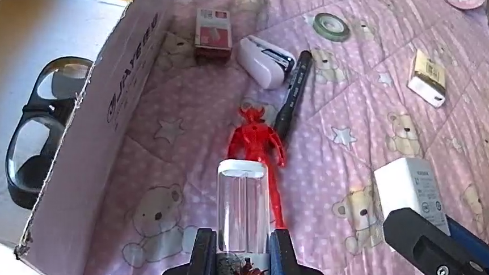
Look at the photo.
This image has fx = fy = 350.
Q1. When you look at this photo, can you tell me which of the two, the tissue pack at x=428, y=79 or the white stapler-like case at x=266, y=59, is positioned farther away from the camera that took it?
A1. The tissue pack

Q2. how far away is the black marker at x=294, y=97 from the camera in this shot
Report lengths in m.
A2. Approx. 0.335 meters

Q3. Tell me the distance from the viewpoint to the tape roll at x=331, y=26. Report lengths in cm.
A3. Approx. 44.1 centimeters

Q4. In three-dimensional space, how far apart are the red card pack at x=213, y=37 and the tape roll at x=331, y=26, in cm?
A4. Approx. 18.7 centimeters

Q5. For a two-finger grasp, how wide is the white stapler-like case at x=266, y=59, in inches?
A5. Approx. 2.2 inches

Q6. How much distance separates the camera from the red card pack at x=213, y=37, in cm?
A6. Approx. 34.4 centimeters

